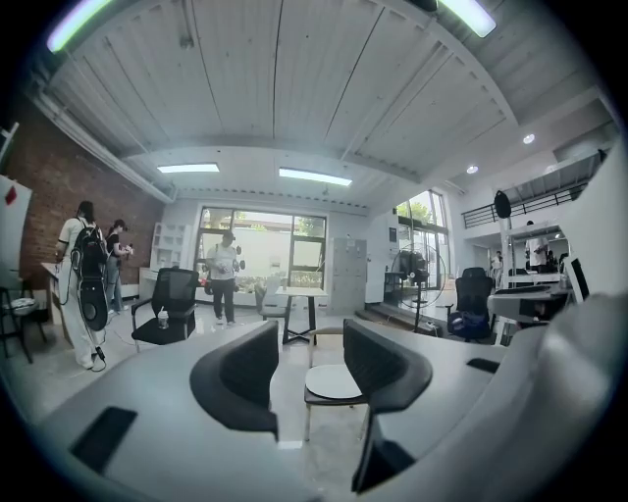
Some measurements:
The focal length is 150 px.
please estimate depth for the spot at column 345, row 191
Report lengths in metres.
roughly 4.66 meters
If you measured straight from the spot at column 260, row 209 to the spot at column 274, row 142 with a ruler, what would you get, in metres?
roughly 3.10 meters
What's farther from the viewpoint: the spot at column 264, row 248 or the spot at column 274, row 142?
the spot at column 264, row 248
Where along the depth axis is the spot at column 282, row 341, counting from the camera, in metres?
roughly 2.61 meters
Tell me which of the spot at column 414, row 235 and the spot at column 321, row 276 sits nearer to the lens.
the spot at column 321, row 276
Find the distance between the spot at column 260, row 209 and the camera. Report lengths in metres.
roughly 5.27 meters
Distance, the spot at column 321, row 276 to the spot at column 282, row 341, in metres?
roughly 3.33 meters
